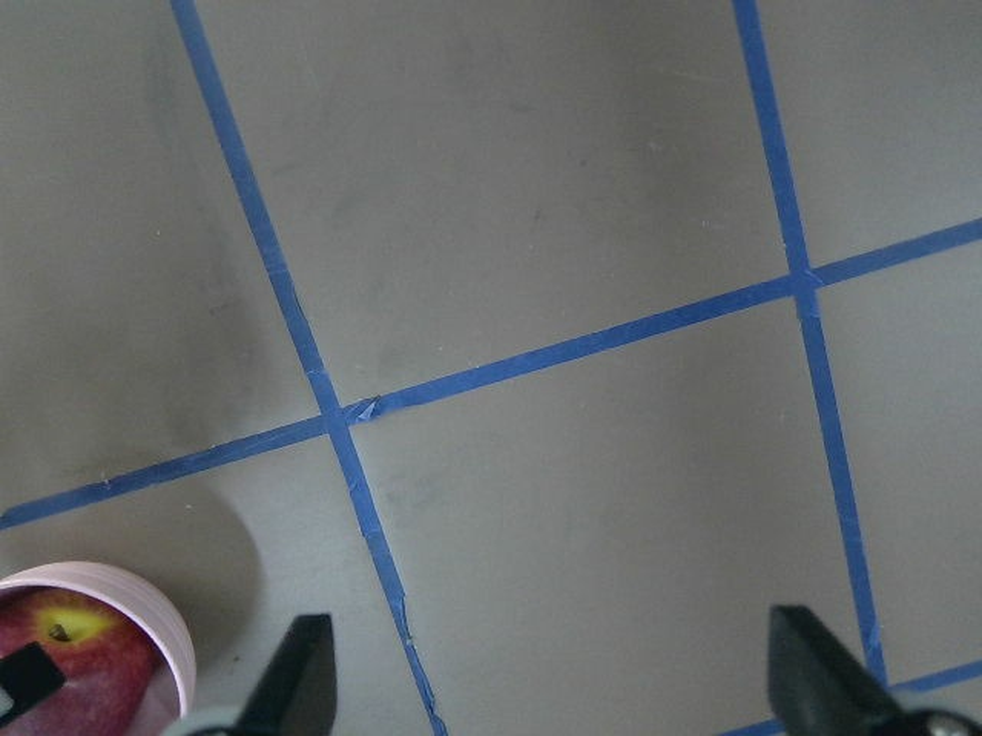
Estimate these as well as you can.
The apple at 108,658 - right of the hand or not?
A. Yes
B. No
B

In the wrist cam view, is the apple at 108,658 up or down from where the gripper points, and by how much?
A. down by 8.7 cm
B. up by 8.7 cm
A

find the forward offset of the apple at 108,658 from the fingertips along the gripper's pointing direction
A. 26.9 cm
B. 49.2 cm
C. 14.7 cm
C

